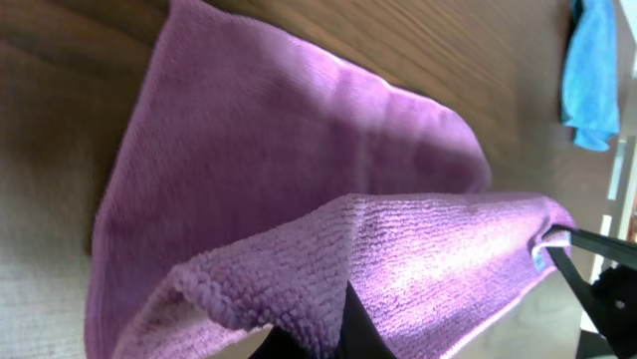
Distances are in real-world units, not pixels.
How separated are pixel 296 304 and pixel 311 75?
13.6 centimetres

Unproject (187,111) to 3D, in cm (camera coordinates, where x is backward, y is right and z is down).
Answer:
(-14.1, -5.8, -3.0)

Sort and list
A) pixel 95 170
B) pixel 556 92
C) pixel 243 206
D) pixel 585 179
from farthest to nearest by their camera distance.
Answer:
1. pixel 585 179
2. pixel 556 92
3. pixel 243 206
4. pixel 95 170

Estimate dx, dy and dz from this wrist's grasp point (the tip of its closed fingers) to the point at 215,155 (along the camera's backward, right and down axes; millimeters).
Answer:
(-55, -48, -45)

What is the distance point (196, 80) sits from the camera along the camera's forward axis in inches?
5.57

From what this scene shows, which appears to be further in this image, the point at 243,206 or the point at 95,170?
the point at 243,206

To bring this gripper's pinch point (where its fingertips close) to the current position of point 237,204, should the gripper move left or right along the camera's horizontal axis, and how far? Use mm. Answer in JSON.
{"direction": "left", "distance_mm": 40}

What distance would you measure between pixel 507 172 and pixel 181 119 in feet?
1.18

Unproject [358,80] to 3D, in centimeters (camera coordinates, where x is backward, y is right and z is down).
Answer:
(-20.2, 2.4, -6.2)

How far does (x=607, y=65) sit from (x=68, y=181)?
0.64m

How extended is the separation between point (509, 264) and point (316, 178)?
0.16 m

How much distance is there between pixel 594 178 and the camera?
0.65m

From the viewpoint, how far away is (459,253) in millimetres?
181

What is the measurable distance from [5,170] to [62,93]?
32 mm

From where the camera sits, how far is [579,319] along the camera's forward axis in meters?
0.75

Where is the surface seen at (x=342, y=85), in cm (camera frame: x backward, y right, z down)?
(-19.5, 1.3, -5.7)

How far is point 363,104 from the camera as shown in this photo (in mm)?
208

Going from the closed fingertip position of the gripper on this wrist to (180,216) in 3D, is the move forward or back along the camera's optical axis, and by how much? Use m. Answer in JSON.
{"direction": "forward", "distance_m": 0.049}

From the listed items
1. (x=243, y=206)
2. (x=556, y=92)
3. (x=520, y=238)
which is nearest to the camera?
(x=243, y=206)

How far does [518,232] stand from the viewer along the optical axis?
22.3 cm

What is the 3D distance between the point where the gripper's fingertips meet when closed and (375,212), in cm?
4.7

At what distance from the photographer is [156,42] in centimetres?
13.2

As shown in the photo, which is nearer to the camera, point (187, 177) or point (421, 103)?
point (187, 177)

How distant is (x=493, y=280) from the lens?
0.708 ft

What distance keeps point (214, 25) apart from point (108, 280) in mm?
117

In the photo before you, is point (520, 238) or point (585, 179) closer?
point (520, 238)

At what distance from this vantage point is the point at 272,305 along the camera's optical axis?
0.232 ft
